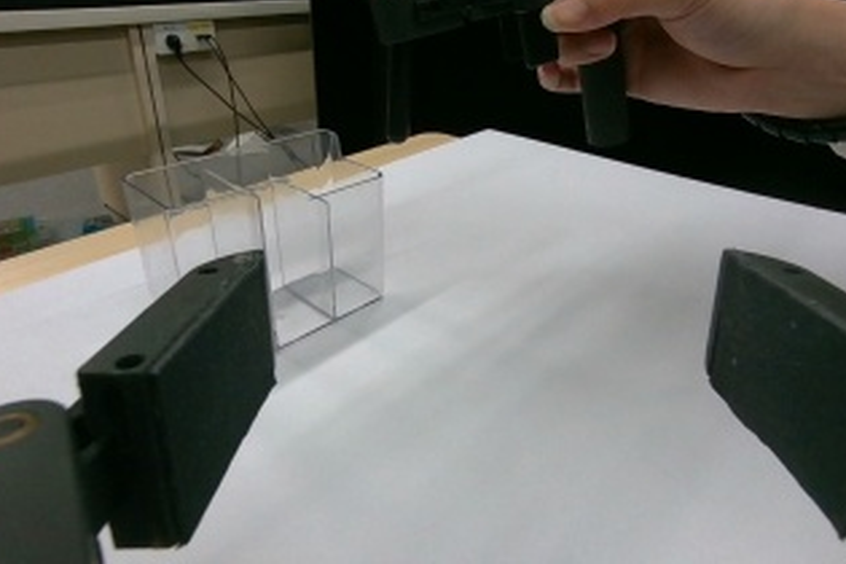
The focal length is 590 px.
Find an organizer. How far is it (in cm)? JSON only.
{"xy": [277, 197], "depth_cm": 29.3}
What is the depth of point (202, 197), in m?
0.324
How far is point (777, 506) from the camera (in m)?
0.249
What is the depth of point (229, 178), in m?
0.338
